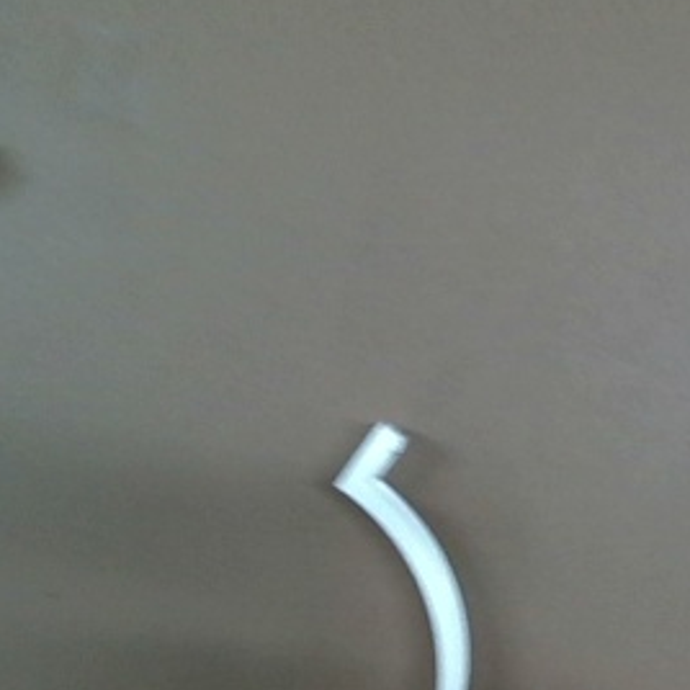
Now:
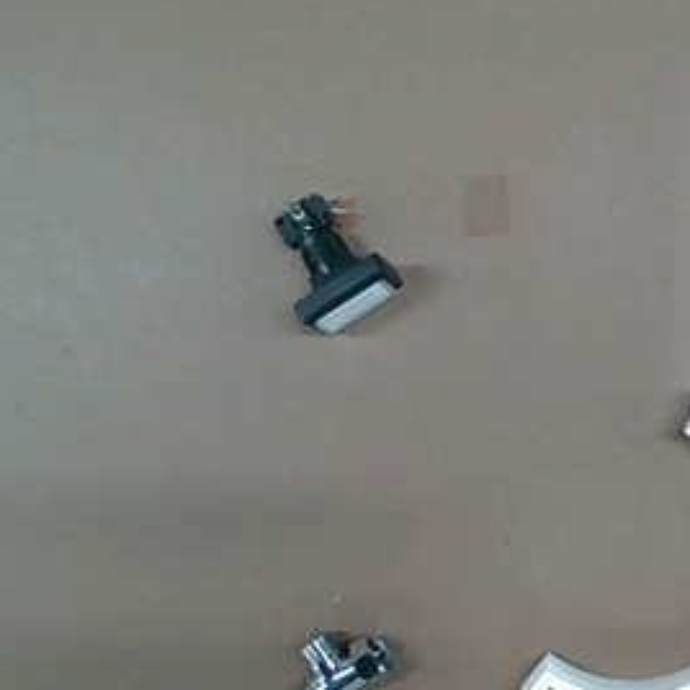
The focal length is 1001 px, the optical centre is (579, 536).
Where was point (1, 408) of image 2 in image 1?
out of view
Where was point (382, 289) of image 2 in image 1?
out of view
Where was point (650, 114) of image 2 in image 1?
out of view
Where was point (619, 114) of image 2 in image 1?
out of view
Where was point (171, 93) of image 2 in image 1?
out of view
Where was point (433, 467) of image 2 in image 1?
out of view
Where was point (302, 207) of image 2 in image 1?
out of view
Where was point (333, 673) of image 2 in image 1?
out of view
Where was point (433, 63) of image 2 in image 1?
out of view
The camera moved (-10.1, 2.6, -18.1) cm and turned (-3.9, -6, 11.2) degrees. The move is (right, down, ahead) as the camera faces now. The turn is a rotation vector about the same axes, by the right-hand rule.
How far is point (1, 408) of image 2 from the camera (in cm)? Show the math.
Match in image 1: out of view, so can't triangulate
Depth by eye ≈ 53.1 cm
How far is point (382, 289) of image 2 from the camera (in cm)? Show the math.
Match in image 1: out of view, so can't triangulate
Depth by eye ≈ 49.9 cm
